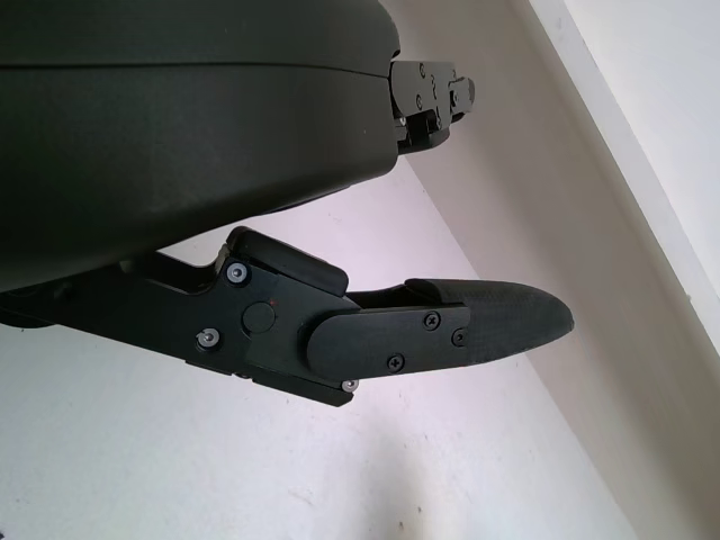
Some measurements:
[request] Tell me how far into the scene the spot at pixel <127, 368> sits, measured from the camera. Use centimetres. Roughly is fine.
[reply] 14
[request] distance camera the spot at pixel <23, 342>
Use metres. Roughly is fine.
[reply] 0.12
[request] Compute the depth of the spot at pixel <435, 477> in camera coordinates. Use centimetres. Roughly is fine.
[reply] 25
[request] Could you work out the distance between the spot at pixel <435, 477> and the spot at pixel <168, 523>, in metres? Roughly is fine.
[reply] 0.16
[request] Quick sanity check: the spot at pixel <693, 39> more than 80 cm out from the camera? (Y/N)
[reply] N
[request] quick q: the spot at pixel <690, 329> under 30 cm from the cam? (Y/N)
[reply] N
